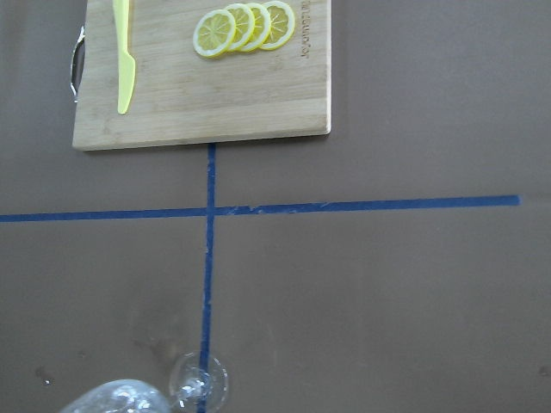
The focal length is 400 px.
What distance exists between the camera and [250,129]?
0.452 meters

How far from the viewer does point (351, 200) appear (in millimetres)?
428

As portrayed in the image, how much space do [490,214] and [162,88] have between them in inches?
15.60

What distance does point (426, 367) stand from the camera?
15.20 inches

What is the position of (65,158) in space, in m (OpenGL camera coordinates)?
(-0.282, 0.062, -0.533)

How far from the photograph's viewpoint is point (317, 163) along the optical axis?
443mm

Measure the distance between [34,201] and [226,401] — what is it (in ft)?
1.196

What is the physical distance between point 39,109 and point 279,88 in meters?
0.353

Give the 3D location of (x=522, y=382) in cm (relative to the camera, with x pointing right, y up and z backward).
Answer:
(22.6, -16.3, -36.4)

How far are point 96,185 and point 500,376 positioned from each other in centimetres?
49.9

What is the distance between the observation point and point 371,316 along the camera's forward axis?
1.331 ft

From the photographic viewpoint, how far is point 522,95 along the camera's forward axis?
40.0 cm

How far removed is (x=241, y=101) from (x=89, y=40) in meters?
0.243

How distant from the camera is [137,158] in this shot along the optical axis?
0.504 m

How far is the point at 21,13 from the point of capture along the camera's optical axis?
59.5cm

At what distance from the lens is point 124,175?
505mm

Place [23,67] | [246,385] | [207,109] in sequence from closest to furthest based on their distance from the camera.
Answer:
[246,385]
[207,109]
[23,67]

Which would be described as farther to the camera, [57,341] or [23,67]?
[23,67]

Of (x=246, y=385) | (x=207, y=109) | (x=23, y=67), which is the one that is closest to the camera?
(x=246, y=385)

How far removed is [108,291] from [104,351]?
0.231 feet

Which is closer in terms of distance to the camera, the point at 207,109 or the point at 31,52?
the point at 207,109

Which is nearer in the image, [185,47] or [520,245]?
[520,245]

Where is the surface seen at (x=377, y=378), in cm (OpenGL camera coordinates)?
(10.0, -17.2, -39.5)
